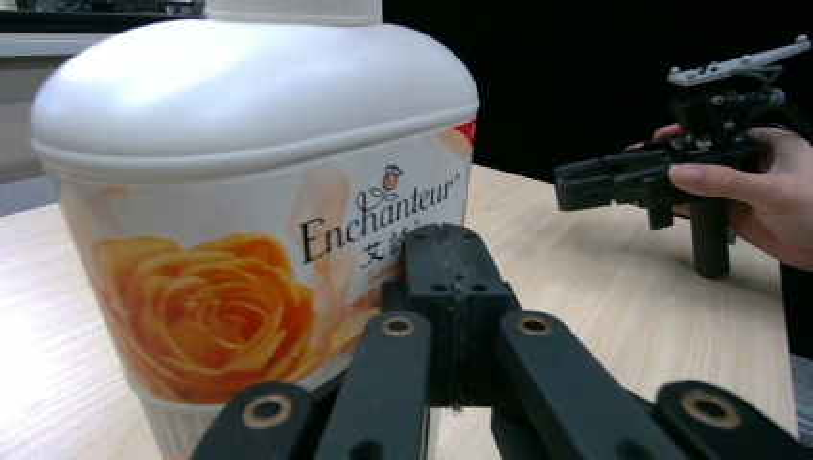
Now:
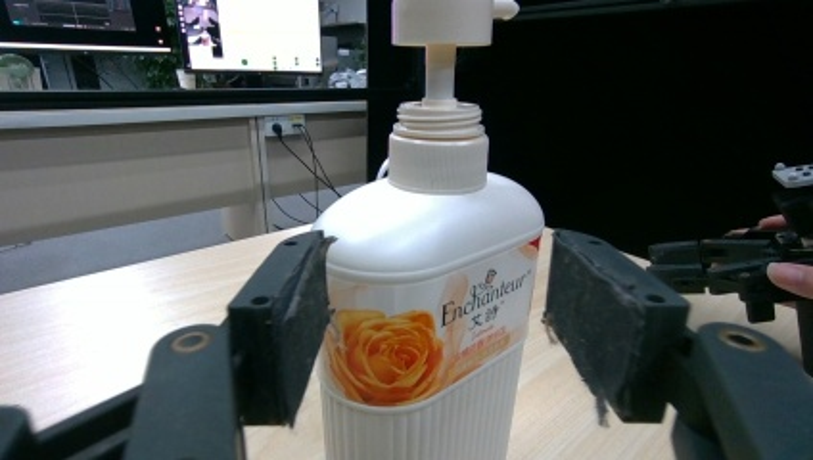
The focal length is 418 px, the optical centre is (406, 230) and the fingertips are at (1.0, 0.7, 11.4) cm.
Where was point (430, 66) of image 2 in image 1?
out of view
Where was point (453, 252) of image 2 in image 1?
[311, 123]
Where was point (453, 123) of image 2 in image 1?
out of view
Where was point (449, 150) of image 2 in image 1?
out of view
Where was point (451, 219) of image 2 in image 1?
[313, 65]
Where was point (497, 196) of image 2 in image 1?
[398, 41]
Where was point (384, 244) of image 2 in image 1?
[162, 101]
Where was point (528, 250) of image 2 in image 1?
[454, 140]
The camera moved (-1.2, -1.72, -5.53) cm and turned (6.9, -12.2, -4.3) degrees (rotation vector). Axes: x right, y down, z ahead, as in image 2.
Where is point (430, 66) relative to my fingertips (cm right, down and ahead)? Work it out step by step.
Same point in image 1: out of view, so can't triangulate
Estimated depth ≈ 13.4 cm
Right of the camera = (x - centre x) × depth / focal length = (430 - 406) × 13.4 / 418 = 0.8 cm
Down from the camera = (y - centre y) × depth / focal length = (66 - 230) × 13.4 / 418 = -5.3 cm
From the fingertips = (right, down, depth) - fingertips = (0.8, -5.3, 13.4) - (1.0, 0.7, 11.4) = (-0.2, -6.0, 2.0) cm
Between the fingers? no
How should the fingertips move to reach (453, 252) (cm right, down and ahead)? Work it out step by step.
Same point in image 1: (311, 123)
Lens distortion: small
Corrected for the turn = (311, 123) rotated by (-6.9, 12.2, 4.3) degrees = (409, 174)
Shift in y = 174 - 252 = -78 px
Pixels from centre = 174 - 230 = -56 px
Depth = (focal length × move down - pixels from centre × move ahead) / shift = (418 × (-1.72) - (-56) × (-5.53)) / (-78) = (-718.96 - 309.68) / (-78) = -1028.64 / (-78) = 13.2 cm
Right of the camera = (x - centre x) × depth / focal length = (453 - 406) × 13.2 / 418 = 1.5 cm
Down from the camera = (y - centre y) × depth / focal length = (252 - 230) × 13.2 / 418 = 0.7 cm
From the fingertips = (right, down, depth) - fingertips = (1.5, 0.7, 13.2) - (1.0, 0.7, 11.4) = (0.5, 0.0, 1.8) cm
Between the fingers? no
